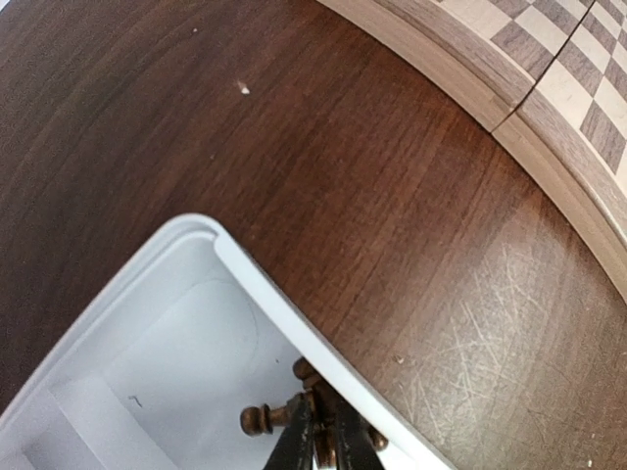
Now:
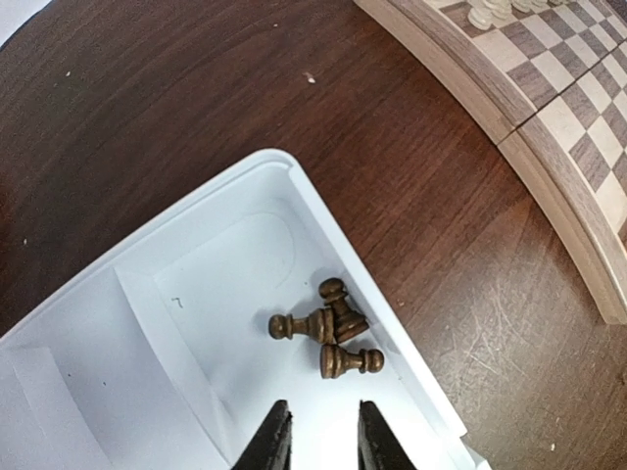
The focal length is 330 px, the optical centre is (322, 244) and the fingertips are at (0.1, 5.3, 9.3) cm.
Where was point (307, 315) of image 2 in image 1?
[285, 403]
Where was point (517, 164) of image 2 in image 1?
[520, 153]
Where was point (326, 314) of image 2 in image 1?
[307, 399]
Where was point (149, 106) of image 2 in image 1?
[62, 164]
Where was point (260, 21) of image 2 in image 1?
[176, 29]
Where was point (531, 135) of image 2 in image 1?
[534, 116]
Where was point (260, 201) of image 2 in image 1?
[200, 269]
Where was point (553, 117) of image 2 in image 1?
[554, 88]
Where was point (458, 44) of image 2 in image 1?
[425, 12]
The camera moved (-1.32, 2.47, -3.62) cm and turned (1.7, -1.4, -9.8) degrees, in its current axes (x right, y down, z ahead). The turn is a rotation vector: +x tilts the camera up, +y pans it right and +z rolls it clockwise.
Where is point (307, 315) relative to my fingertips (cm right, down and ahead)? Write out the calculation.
In image 1: (285, 403)
Lens distortion: too large to triangulate
Depth ≈ 14.6 cm
Right of the camera = (x − centre x) × depth ÷ focal length = (307 − 322) × 14.6 ÷ 330 = -0.7 cm
Down from the camera = (y − centre y) × depth ÷ focal length = (315 − 244) × 14.6 ÷ 330 = 3.1 cm
From the fingertips = (right, down, depth) − fingertips = (-0.7, 3.1, 14.6) − (0.1, 5.3, 9.3) = (-0.8, -2.2, 5.3) cm
Between the fingers? no
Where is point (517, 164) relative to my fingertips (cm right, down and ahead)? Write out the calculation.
In image 1: (520, 153)
Lens distortion: too large to triangulate
Depth ≈ 16.5 cm
Right of the camera ≈ 11.4 cm
Down from the camera ≈ -4.7 cm
From the fingertips = (right, down, depth) − fingertips = (11.4, -4.7, 16.5) − (0.1, 5.3, 9.3) = (11.3, -10.0, 7.2) cm
Between the fingers? no
